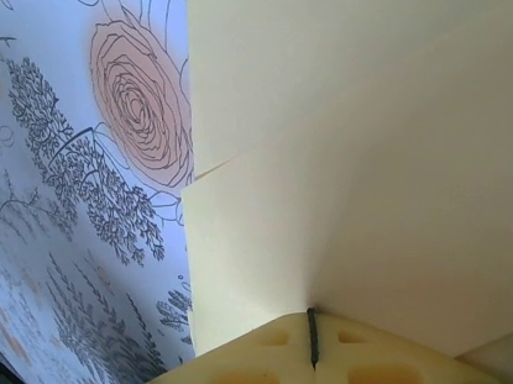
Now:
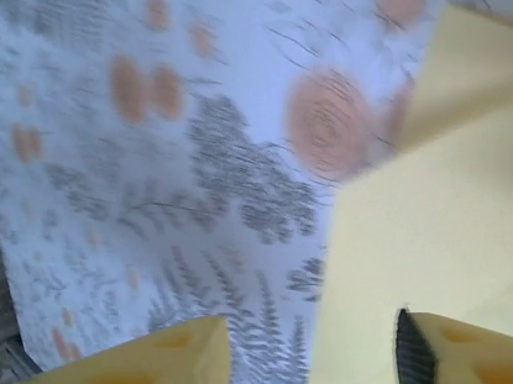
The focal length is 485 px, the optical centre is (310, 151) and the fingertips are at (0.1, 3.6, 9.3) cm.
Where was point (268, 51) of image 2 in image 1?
out of view
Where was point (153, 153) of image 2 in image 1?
out of view
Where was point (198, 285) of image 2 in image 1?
[83, 302]
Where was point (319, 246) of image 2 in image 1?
[175, 276]
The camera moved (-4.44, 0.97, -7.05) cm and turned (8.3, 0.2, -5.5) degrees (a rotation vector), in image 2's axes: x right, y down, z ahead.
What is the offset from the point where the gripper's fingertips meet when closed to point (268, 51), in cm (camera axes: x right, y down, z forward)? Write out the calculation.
In image 1: out of view, so can't triangulate
Estimated depth ≈ 19.0 cm
Right of the camera = (x − centre x) × depth ÷ focal length = (268 − 310) × 19.0 ÷ 485 = -1.6 cm
Down from the camera = (y − centre y) × depth ÷ focal length = (51 − 151) × 19.0 ÷ 485 = -3.9 cm
Offset = (right, down, depth) − fingertips = (-1.6, -3.9, 19.0) − (0.1, 3.6, 9.3) = (-1.7, -7.5, 9.7) cm
Would closing now pinch that exact spot? no
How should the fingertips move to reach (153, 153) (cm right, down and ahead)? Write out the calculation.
In image 1: out of view, so can't triangulate
Estimated depth ≈ 26.7 cm
Right of the camera = (x − centre x) × depth ÷ focal length = (153 − 310) × 26.7 ÷ 485 = -8.6 cm
Down from the camera = (y − centre y) × depth ÷ focal length = (153 − 151) × 26.7 ÷ 485 = 0.1 cm
Offset = (right, down, depth) − fingertips = (-8.6, 0.1, 26.7) − (0.1, 3.6, 9.3) = (-8.7, -3.5, 17.4) cm
Would closing now pinch that exact spot? no
